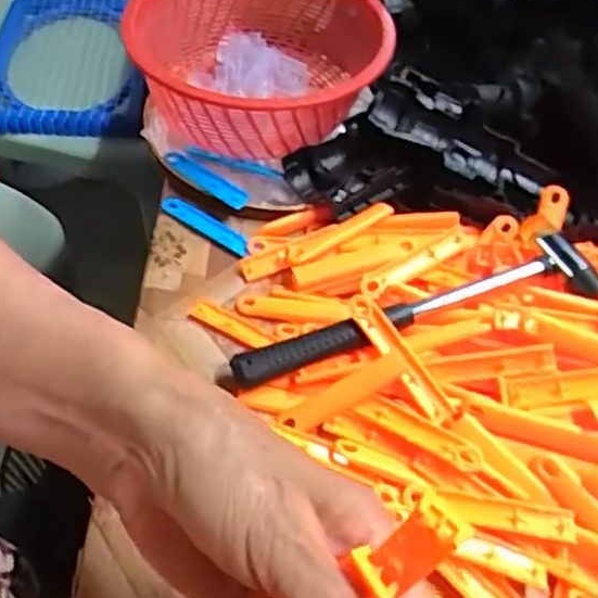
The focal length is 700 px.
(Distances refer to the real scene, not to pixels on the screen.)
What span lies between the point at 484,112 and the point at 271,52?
17.2 centimetres

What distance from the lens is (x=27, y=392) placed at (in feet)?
0.903

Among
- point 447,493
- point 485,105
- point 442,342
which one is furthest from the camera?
point 485,105

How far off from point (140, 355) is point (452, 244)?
0.789ft

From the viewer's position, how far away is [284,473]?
240mm

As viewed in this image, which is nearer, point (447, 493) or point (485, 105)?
point (447, 493)

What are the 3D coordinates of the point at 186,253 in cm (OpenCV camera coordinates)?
(-7.4, -3.0, 44.8)

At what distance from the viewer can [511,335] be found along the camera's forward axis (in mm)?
392

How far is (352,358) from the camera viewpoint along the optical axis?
1.289 feet

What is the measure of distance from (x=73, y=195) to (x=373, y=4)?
58.2cm

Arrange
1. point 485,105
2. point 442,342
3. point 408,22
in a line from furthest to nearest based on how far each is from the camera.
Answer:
1. point 408,22
2. point 485,105
3. point 442,342

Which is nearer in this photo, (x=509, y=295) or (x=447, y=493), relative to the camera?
(x=447, y=493)

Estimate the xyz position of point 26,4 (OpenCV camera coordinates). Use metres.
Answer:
(-0.441, -0.478, 1.047)

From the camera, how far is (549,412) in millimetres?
387

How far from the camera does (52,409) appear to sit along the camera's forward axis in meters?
0.271

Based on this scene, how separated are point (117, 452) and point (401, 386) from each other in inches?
6.88

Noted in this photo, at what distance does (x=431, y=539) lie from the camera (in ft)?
0.721

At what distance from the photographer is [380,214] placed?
1.510 feet

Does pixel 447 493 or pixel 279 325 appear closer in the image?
pixel 447 493

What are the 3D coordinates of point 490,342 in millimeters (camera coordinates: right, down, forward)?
(98, 21, 395)

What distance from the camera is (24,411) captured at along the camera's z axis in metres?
0.276

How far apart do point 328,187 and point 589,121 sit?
173 mm

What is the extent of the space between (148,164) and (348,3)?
42.0 centimetres
